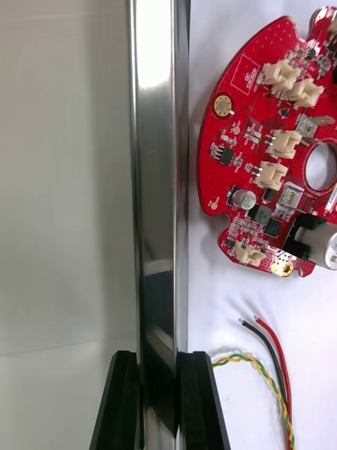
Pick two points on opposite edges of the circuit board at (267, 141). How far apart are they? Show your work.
Actual size ≈ 8.8 cm
Edge pixels: (267, 26), (267, 271)
Apparent size = 271 - 26 = 245 px
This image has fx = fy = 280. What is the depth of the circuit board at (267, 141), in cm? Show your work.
Depth = focal length × actual size / apparent size = 280 × 8.8 / 245 = 10.1 cm
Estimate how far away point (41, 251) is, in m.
0.10
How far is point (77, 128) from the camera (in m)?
0.09
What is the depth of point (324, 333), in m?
0.13
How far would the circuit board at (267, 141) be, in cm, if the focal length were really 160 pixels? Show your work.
Depth = focal length × actual size / apparent size = 160 × 8.8 / 245 = 5.7 cm
